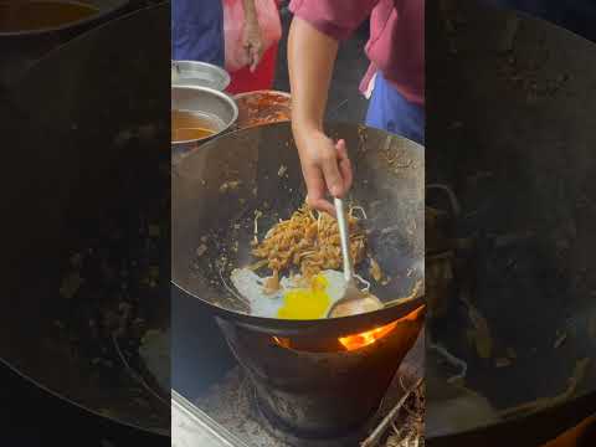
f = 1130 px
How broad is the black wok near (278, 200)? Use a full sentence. The black wok near (278, 200) is roughly 0.58m across.
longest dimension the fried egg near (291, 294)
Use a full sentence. The longest measurement of the fried egg near (291, 294) is around 0.23m.
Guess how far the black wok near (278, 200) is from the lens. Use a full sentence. The distance from the camera to the black wok near (278, 200) is 2.61m.
